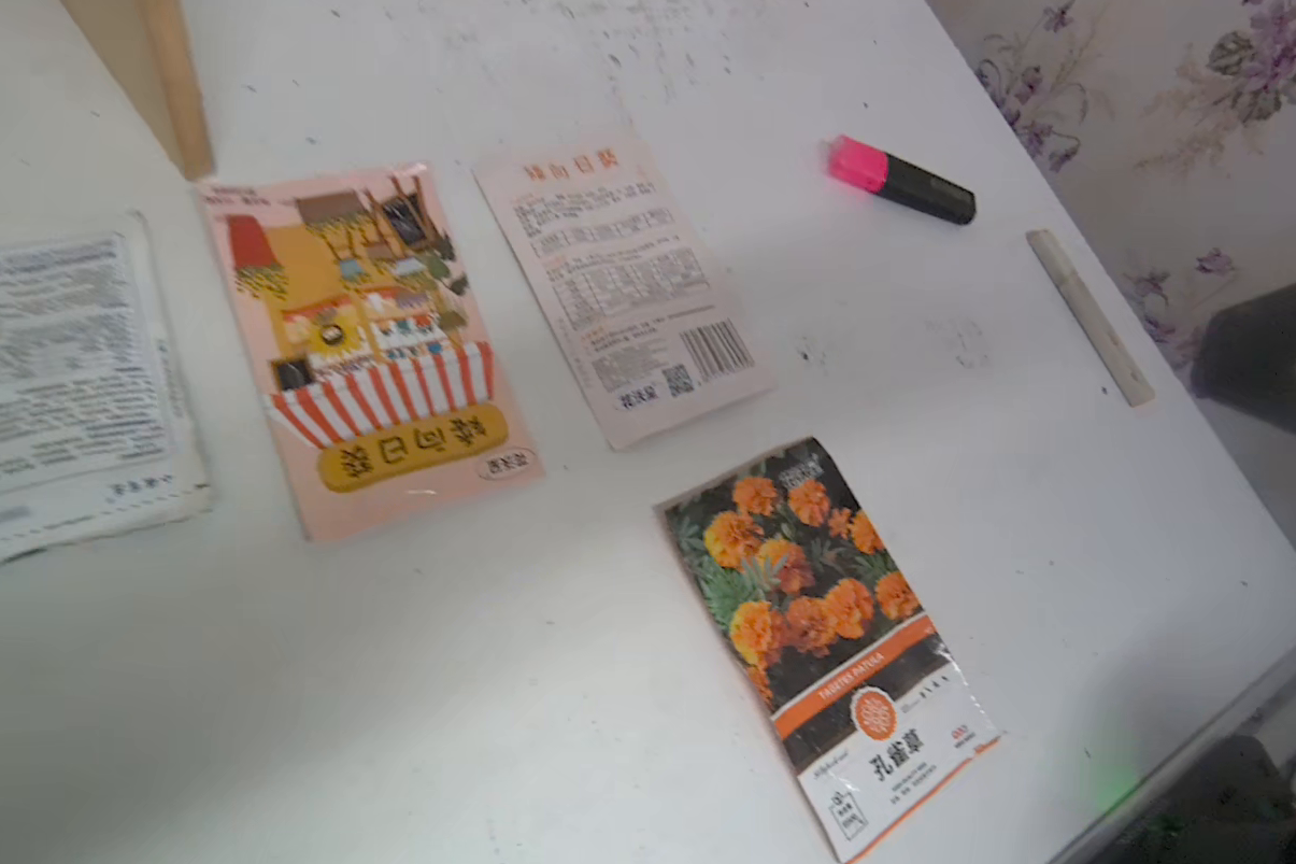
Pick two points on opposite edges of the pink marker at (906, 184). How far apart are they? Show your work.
Real span: about 11.0 cm
Edge pixels: (827, 152), (975, 212)
Span in the image = sqrt((975 - 827)^2 + (212 - 152)^2) = 160 px
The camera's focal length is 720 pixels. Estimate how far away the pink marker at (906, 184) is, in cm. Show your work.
Distance = focal length * real span / span in the image = 720 * 11.0 / 160 = 49.5 cm
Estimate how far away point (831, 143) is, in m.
0.48
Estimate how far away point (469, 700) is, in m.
0.31
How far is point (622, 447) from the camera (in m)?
0.37
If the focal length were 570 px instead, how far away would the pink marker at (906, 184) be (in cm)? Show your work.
Distance = focal length * real span / span in the image = 570 * 11.0 / 160 = 39.2 cm
